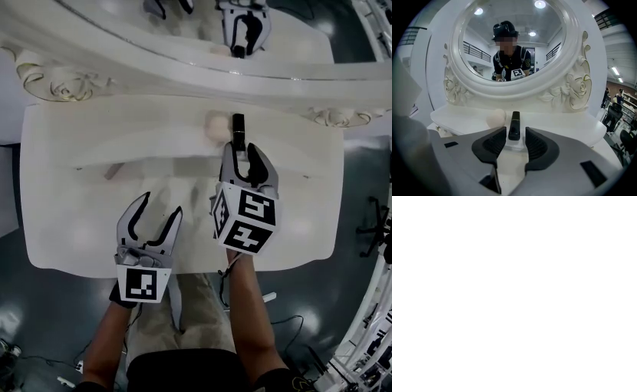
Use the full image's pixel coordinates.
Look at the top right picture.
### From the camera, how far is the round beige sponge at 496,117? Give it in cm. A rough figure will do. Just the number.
11

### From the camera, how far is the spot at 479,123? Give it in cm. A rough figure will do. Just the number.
13

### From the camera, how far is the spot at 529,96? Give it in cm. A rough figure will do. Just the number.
16

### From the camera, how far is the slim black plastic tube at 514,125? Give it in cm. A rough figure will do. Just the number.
12

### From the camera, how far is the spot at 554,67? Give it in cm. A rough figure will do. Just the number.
12

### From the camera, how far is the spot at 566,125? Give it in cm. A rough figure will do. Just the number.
12

